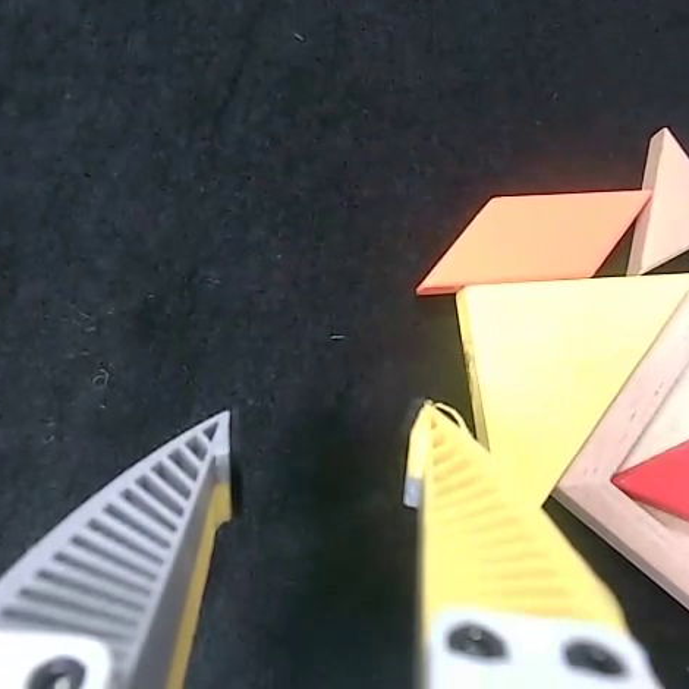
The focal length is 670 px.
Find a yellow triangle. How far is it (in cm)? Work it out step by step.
Position in the image: (551, 348)
Endpoints: (464, 289), (616, 392)
Size in pixels = √((616 - 464)² + (392 - 289)²) = 184 px
Physical size ≈ 4.8 cm
Depth = focal length × physical size / size in pixels = 670 × 4.8 / 184 = 17.5 cm
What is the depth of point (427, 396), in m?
0.18
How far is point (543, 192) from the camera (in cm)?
19.5
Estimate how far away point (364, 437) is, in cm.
17.5
